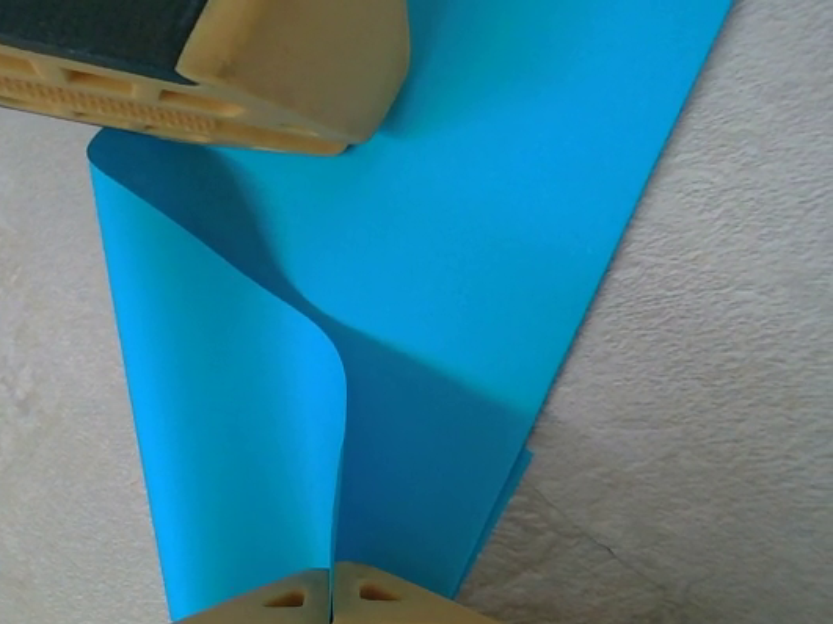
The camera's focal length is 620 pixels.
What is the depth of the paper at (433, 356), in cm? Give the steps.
Physical size ≈ 7.9 cm
Edge pixels: (409, 70), (454, 593)
Apparent size = √((454 - 409)² + (593 - 70)²) = 525 px
Distance from the camera = focal length × physical size / apparent size = 620 × 7.9 / 525 = 9.3 cm
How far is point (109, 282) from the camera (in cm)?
12.7
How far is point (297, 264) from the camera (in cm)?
10.4
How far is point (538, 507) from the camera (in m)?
0.083
